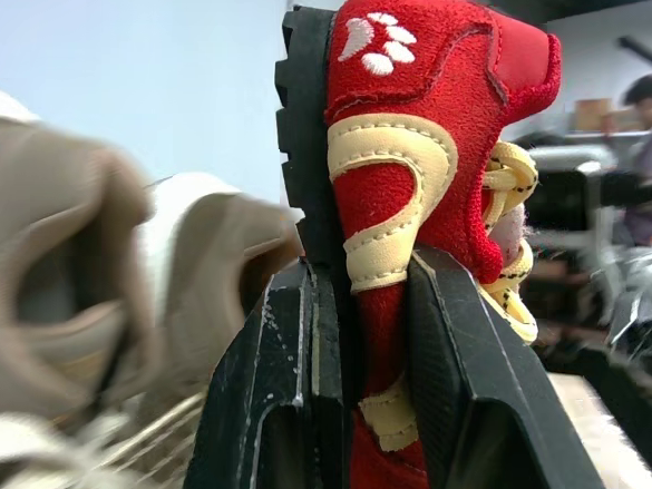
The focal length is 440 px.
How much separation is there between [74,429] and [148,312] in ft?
0.18

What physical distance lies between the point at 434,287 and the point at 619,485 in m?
0.52

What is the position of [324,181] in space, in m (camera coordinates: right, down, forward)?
(0.000, -0.013, 0.088)

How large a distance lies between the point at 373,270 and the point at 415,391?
22 millimetres

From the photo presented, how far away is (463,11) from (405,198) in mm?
40

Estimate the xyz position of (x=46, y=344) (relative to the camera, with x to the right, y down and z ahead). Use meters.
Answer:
(-0.099, 0.035, 0.152)

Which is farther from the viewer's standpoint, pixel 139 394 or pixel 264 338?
pixel 139 394

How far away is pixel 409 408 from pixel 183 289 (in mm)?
200

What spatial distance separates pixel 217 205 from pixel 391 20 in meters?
0.22

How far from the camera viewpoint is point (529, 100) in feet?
0.29

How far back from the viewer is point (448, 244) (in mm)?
90

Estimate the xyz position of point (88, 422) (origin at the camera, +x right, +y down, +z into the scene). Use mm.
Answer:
(-89, 67, 163)

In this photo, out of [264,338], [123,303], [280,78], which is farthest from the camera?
[123,303]

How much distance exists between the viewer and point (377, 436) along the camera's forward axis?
0.09 meters

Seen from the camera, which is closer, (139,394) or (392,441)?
(392,441)

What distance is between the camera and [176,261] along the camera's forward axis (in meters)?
0.27

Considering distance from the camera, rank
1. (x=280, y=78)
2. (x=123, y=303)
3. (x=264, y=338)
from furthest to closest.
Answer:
(x=123, y=303) → (x=280, y=78) → (x=264, y=338)

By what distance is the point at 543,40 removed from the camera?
92mm

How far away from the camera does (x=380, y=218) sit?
3.13 inches

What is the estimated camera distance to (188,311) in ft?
0.82

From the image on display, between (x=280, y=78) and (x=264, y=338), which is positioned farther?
(x=280, y=78)

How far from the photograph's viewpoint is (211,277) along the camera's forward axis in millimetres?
254

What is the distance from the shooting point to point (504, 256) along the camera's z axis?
10.5cm
